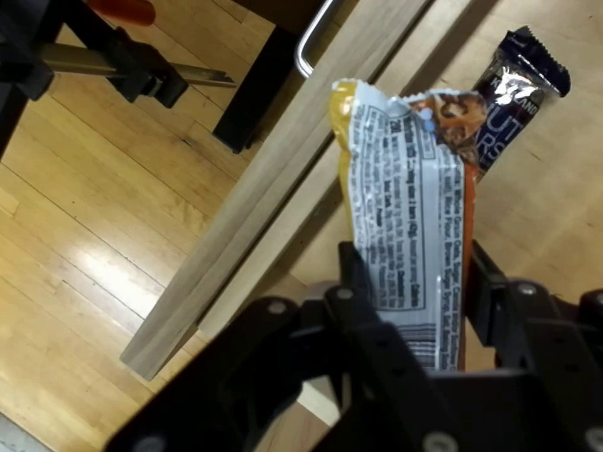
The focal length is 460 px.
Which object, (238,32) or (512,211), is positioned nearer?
(512,211)

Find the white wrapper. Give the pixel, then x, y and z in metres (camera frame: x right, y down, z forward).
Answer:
(406, 216), at (0.032, -0.003, 0.139)

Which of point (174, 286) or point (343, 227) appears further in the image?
point (343, 227)

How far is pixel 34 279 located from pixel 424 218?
54.28 inches

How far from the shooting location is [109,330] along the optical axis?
1271mm

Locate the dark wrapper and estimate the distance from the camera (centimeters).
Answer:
(512, 100), 24.6 centimeters

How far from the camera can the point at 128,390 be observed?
131.1 cm

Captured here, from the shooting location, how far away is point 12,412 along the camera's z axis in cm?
143.0

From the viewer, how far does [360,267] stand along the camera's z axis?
0.14 metres

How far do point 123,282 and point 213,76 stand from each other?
0.96 meters

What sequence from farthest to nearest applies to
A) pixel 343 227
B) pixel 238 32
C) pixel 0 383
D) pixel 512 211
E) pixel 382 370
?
1. pixel 0 383
2. pixel 238 32
3. pixel 343 227
4. pixel 512 211
5. pixel 382 370

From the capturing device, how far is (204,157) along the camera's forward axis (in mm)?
1076

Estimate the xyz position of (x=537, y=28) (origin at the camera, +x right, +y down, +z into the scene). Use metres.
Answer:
(0.133, -0.111, 0.250)

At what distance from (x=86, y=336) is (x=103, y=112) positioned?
0.61m

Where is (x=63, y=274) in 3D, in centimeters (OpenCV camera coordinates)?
(-62.9, 12.7, 125.5)

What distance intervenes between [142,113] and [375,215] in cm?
105.2

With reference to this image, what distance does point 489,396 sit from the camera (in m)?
0.09

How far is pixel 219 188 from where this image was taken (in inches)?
42.84

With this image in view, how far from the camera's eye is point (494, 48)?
0.846ft
